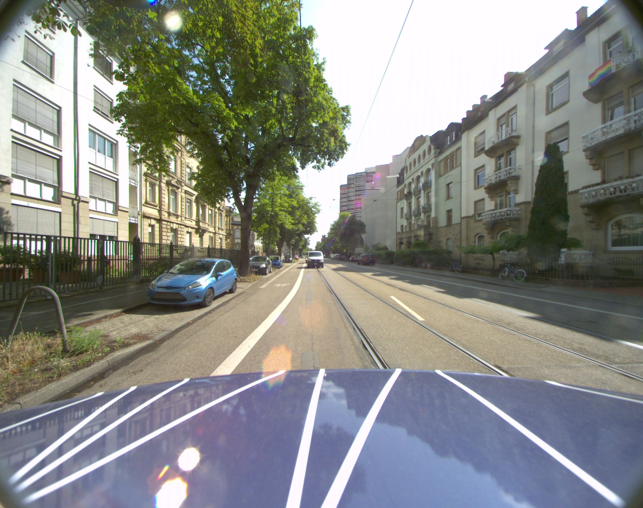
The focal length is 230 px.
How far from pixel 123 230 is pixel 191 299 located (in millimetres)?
15722

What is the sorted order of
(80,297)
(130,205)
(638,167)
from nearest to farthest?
(80,297) < (638,167) < (130,205)

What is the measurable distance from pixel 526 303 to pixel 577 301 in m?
2.61

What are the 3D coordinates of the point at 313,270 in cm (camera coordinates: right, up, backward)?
(-92, -139, -2268)

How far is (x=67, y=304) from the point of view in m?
6.97

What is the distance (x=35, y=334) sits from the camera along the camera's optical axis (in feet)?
14.7

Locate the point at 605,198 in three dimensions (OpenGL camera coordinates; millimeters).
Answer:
(15814, 3267, -12643)

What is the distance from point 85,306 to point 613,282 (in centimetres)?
2090

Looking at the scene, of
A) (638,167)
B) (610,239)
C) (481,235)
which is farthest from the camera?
(481,235)

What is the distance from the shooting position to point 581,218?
49.3 ft

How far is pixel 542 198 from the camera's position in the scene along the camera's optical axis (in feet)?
40.0

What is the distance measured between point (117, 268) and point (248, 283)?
5467 millimetres

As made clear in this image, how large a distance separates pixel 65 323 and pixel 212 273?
3.40 metres

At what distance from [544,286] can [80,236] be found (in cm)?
2625

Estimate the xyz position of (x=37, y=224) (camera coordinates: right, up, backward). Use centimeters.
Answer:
(-1466, 166, -1161)

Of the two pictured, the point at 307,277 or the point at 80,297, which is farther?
the point at 307,277

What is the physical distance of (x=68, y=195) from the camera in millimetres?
13048

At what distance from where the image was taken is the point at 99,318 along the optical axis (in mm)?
5612

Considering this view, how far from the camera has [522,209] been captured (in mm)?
18783

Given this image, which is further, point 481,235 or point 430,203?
point 430,203

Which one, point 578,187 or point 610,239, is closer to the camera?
point 610,239

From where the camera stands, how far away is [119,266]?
9.69 m

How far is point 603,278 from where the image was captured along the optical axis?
466 inches
